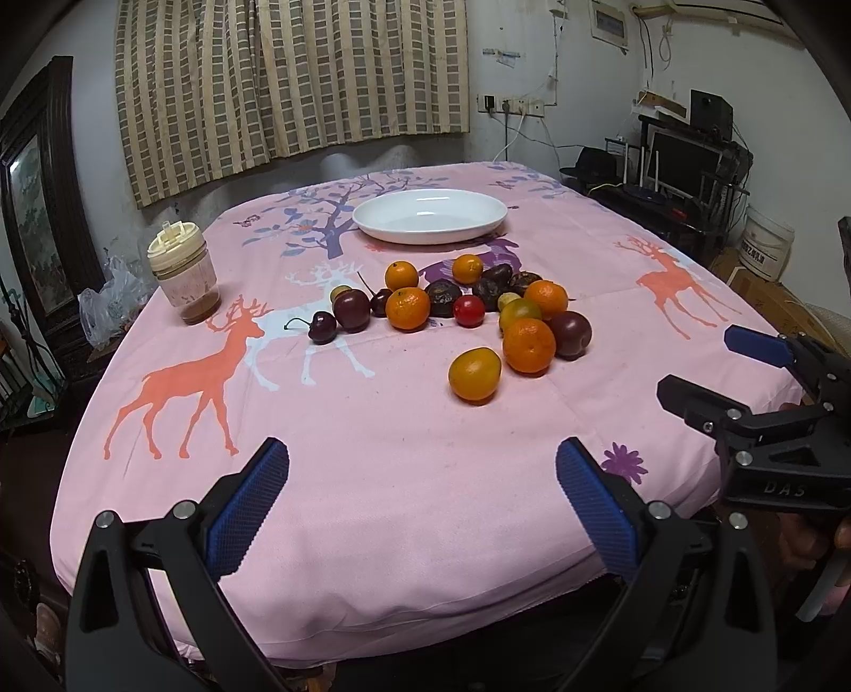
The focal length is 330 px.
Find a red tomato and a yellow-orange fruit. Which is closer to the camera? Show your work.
Red tomato: pixel (468, 310), depth ~ 30.2 cm
Yellow-orange fruit: pixel (474, 373), depth ~ 23.0 cm
Compare the depths: 23.0 < 30.2
Closer to the camera: yellow-orange fruit
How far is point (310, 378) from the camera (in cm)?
27.3
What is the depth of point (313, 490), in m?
0.189
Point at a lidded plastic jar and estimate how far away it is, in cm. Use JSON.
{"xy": [184, 279], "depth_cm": 31.5}
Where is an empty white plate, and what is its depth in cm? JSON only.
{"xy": [429, 216], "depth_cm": 54.9}
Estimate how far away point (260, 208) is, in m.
0.691
